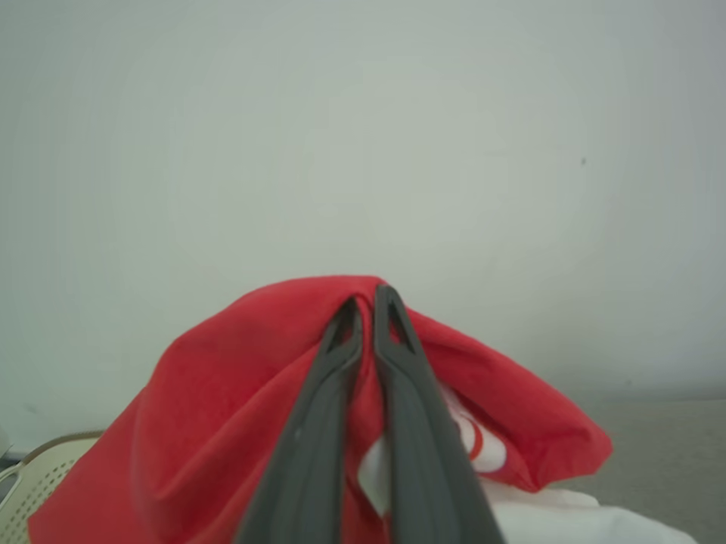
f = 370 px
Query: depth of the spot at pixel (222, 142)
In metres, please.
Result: Roughly 0.37 m.
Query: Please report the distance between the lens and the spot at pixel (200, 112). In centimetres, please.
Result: Roughly 36 cm.
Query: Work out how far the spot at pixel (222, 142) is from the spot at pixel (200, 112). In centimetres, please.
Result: Roughly 3 cm.
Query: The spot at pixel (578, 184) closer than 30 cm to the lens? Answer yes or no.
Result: No.
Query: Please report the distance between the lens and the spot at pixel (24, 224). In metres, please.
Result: Roughly 0.41 m.
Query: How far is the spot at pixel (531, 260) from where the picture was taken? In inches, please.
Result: Roughly 17 in.
